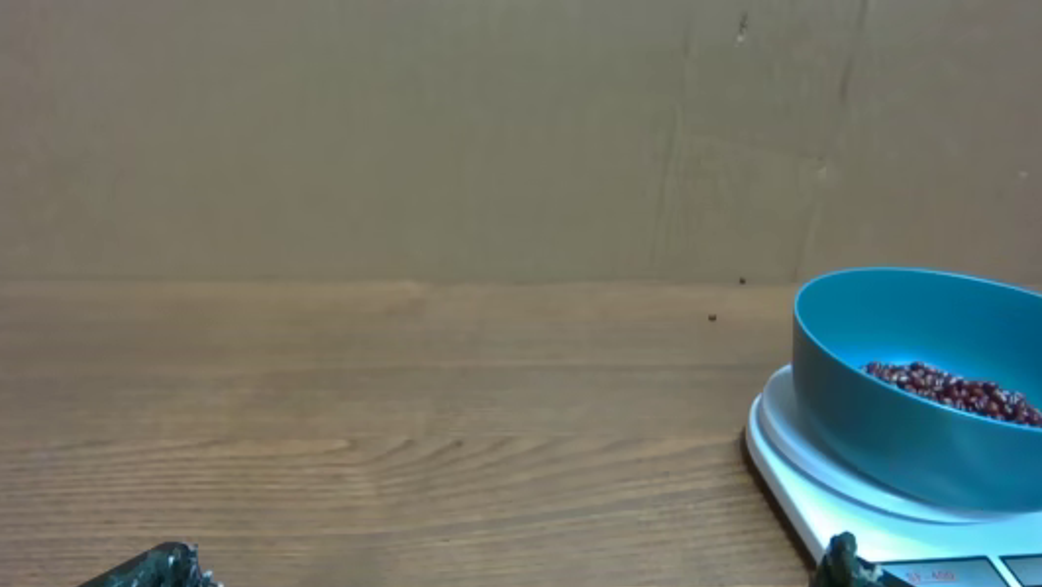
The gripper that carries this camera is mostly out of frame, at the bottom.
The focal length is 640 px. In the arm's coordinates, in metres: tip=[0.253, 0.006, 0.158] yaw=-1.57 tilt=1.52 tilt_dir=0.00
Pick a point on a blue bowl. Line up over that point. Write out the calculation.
Blue bowl: at (993, 332)
Going straight down, the gripper lands: below the image
Offset right in the image: about 0.288 m
Offset up in the image: about 0.269 m
Image right, in the arm's axes = (cos(yaw), sin(yaw)) = (cos(-1.57), sin(-1.57)) = (0.001, -1.000)
Image up, in the arm's axes = (-sin(yaw), cos(yaw)) = (1.000, 0.001)
Move = offset right * image right + offset up * image up = 0.288 * (0.001, -1.000) + 0.269 * (1.000, 0.001) = (0.269, -0.288) m
Target = tip + move = (0.253, 0.006) + (0.269, -0.288) = (0.522, -0.282) m
Distance to move = sqrt(0.269^2 + (-0.288)^2) = 0.394 m
Already lined up (within 0.02 m)? 0.394 >= 0.02, so no
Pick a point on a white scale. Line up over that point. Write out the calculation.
White scale: at (1037, 570)
Going straight down, the gripper lands: below the image
Offset right in the image: about 0.248 m
Offset up in the image: about 0.142 m
Image right, in the arm's axes = (cos(yaw), sin(yaw)) = (cos(-1.57), sin(-1.57)) = (0.001, -1.000)
Image up, in the arm's axes = (-sin(yaw), cos(yaw)) = (1.000, 0.001)
Move = offset right * image right + offset up * image up = 0.248 * (0.001, -1.000) + 0.142 * (1.000, 0.001) = (0.142, -0.248) m
Target = tip + move = (0.253, 0.006) + (0.142, -0.248) = (0.395, -0.242) m
Distance to move = sqrt(0.142^2 + (-0.248)^2) = 0.286 m
Already lined up (within 0.02 m)? 0.286 >= 0.02, so no
